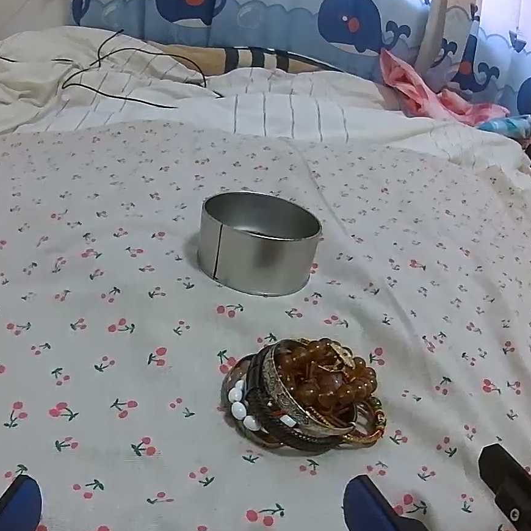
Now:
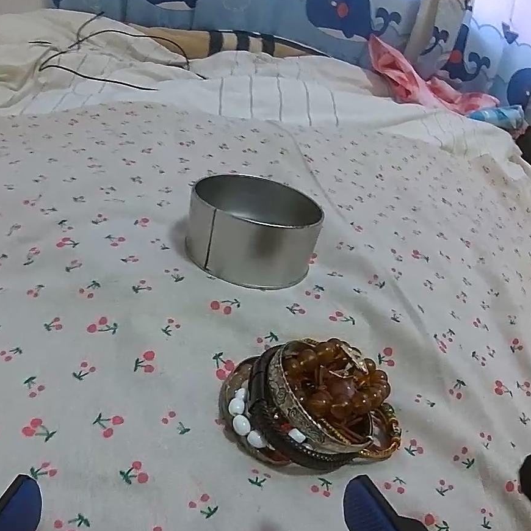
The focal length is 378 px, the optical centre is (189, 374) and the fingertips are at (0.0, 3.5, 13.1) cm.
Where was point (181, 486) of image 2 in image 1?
[183, 459]
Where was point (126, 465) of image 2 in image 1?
[137, 441]
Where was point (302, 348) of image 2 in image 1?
[295, 346]
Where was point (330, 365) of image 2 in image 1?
[321, 361]
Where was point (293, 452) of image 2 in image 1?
[284, 435]
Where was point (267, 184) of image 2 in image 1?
[273, 200]
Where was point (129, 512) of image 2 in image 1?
[136, 480]
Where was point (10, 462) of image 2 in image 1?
[38, 437]
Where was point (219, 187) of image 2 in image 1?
[227, 203]
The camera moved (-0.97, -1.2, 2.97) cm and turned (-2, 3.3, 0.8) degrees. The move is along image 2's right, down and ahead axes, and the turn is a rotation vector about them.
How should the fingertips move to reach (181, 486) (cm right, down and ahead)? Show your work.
Same point in image 1: (183, 459)
Lens distortion: small
Without the rotation = (183, 459) rotated by (2, -3.3, -0.8) degrees = (162, 446)
Disparity in y = 446 - 486 = -40 px
Pixels from centre = 446 - 374 = 72 px
Depth = (focal length × move down - pixels from centre × move ahead) / disparity = (378 × (-1.2) - 72 × 2.97) / (-40) = (-453.6 - 213.84) / (-40) = -667.44 / (-40) = 16.7 cm
Right of the camera ≈ -0.4 cm
Down from the camera ≈ 5.1 cm
Offset = (right, down, depth) - fingertips = (-0.4, 5.1, 16.7) - (0.0, 3.5, 13.1) = (-0.4, 1.6, 3.6) cm
Between the fingers? no
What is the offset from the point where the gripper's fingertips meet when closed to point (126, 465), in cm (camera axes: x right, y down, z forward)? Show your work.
Same point in image 1: (137, 441)
Lens distortion: small
Without the rotation = (137, 441) rotated by (2, -3.3, -0.8) degrees = (116, 429)
Disparity in y = 429 - 465 = -36 px
Pixels from centre = 429 - 374 = 55 px
Depth = (focal length × move down - pixels from centre × move ahead) / disparity = (378 × (-1.2) - 55 × 2.97) / (-36) = (-453.6 - 163.35) / (-36) = -616.95 / (-36) = 17.1 cm
Right of the camera ≈ -2.9 cm
Down from the camera ≈ 4.3 cm
Offset = (right, down, depth) - fingertips = (-2.9, 4.3, 17.1) - (0.0, 3.5, 13.1) = (-2.9, 0.8, 4.0) cm
Between the fingers? no
